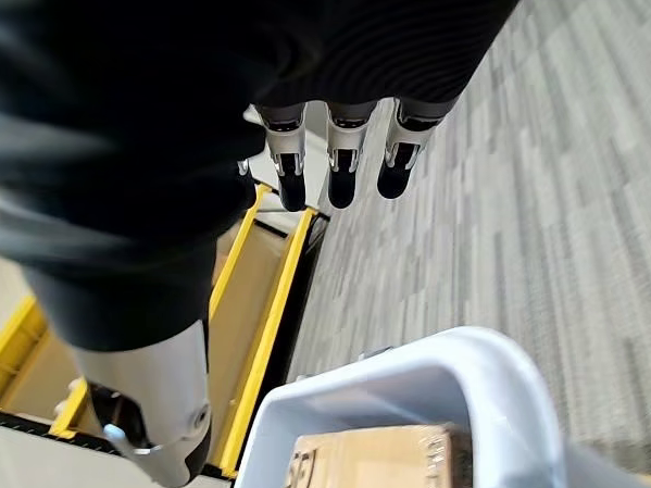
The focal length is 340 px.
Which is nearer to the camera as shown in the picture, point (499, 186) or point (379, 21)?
point (379, 21)

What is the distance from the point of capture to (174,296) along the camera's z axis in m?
0.063

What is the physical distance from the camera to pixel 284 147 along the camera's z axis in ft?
0.504

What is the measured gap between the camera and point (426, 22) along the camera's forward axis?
0.228ft

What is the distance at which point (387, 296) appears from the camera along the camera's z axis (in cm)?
104.0

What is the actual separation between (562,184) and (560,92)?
0.269m

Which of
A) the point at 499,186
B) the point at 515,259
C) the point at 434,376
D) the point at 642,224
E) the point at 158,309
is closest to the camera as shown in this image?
the point at 158,309

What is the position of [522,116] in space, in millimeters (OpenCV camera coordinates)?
(490, -316, 883)

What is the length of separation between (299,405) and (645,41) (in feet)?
2.907

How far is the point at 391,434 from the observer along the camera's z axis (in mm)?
234

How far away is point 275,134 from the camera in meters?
0.146

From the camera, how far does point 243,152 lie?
2.49 inches

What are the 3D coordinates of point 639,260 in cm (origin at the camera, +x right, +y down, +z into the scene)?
(44.6, 2.4, 49.6)

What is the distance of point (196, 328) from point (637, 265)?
634 mm

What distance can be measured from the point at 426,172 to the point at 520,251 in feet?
1.838

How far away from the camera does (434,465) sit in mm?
191

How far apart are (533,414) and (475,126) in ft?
3.539

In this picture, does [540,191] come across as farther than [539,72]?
No

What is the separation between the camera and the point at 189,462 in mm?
81

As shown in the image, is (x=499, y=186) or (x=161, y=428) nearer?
(x=161, y=428)

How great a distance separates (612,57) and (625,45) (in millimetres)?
27

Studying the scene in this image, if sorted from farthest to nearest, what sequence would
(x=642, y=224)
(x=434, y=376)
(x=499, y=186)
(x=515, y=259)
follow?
(x=499, y=186) > (x=515, y=259) > (x=642, y=224) > (x=434, y=376)

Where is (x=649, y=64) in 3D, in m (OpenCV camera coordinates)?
(0.576, -0.319, 0.626)
